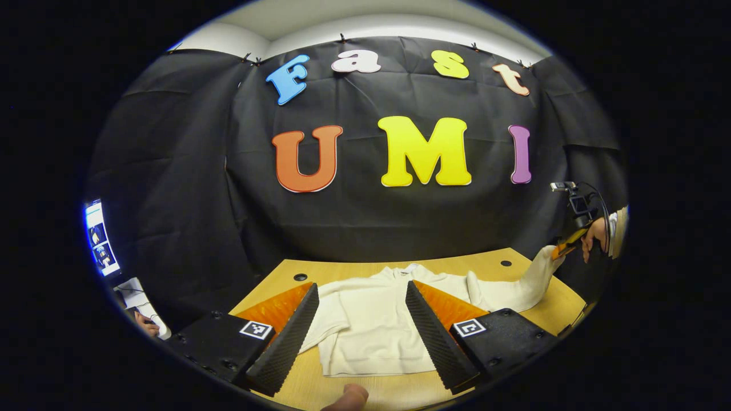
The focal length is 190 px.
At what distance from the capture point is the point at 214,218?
633 mm

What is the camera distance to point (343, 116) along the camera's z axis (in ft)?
2.087

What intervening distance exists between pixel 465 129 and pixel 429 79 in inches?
12.16

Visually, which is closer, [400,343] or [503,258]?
[400,343]

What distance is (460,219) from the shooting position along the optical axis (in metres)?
0.649

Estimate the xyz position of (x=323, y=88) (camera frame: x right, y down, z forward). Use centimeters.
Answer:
(-17.6, -61.1, 62.3)

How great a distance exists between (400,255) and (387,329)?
1.313 ft

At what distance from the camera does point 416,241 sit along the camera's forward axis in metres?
0.691

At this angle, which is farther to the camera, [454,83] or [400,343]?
[454,83]

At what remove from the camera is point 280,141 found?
0.675 m

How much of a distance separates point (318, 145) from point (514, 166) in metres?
0.832

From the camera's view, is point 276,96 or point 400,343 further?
point 276,96

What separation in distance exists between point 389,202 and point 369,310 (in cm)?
41.9

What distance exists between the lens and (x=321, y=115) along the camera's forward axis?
64.4 cm

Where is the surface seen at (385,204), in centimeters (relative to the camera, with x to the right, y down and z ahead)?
(8.2, -2.6, 66.5)

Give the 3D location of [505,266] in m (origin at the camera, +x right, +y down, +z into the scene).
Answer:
(0.601, 0.273, 0.568)

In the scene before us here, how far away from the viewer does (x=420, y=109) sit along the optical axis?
22.87 inches

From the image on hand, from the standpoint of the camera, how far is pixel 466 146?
0.579 m

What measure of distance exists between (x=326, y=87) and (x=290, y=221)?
0.690 meters

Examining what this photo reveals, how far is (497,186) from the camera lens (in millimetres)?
592

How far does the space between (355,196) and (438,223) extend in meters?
0.339
